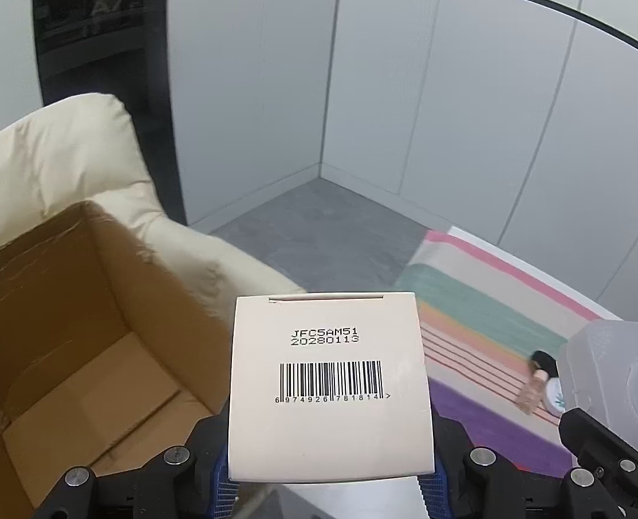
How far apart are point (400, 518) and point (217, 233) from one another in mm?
1214

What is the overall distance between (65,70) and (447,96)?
246.9 cm

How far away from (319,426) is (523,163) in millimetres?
1272

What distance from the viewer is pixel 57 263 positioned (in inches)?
12.50

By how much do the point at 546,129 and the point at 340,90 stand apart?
2.816 feet

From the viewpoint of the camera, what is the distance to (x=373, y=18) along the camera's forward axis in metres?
1.13

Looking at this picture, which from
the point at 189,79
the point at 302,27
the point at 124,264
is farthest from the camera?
the point at 302,27

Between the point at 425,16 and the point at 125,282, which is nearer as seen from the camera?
the point at 125,282

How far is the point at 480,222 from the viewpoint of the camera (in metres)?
1.28

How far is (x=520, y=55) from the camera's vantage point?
872mm

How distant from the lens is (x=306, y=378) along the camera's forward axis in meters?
0.08

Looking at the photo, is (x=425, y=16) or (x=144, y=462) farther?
(x=425, y=16)

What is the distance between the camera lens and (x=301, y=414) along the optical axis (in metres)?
0.08

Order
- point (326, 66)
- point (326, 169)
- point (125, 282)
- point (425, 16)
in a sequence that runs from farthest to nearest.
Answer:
1. point (326, 169)
2. point (326, 66)
3. point (425, 16)
4. point (125, 282)

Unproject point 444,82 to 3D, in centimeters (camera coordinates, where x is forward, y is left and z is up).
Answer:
(110.6, -44.5, 65.2)

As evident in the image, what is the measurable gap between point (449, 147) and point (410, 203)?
1.053ft

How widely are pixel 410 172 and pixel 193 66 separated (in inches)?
36.38

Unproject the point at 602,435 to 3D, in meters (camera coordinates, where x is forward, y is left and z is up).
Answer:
(0.091, -0.112, -0.065)

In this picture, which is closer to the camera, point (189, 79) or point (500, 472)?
point (500, 472)

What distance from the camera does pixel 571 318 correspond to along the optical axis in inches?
19.02

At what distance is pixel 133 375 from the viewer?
39.4 centimetres

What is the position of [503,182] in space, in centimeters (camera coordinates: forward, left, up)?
(114.1, -66.8, 29.6)

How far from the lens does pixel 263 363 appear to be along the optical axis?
84 millimetres
